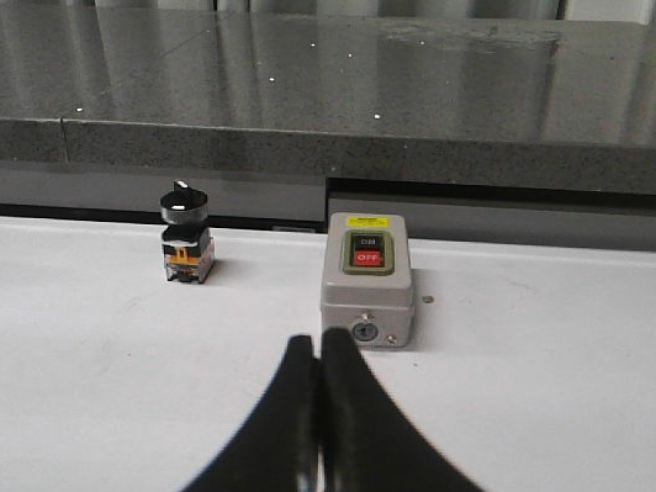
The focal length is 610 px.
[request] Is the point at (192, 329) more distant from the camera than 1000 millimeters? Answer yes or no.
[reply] No.
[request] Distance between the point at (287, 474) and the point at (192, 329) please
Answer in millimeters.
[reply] 357
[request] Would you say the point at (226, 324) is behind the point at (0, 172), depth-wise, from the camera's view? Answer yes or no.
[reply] No.
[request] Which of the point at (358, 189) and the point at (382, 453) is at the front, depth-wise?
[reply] point at (382, 453)
